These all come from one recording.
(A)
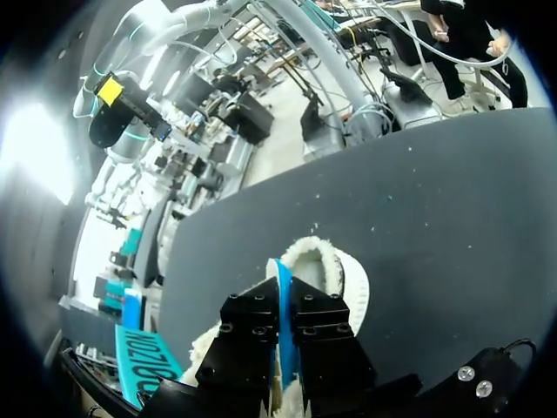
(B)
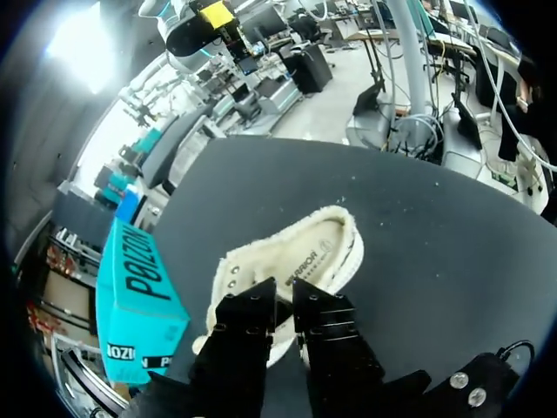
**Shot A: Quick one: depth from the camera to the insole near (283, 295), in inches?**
around 3.7 inches

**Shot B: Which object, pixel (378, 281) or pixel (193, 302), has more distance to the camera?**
pixel (193, 302)

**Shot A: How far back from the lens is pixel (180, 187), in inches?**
around 109.2 inches

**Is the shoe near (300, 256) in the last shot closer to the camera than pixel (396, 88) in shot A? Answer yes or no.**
yes

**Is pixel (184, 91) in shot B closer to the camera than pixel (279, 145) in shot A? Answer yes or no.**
no

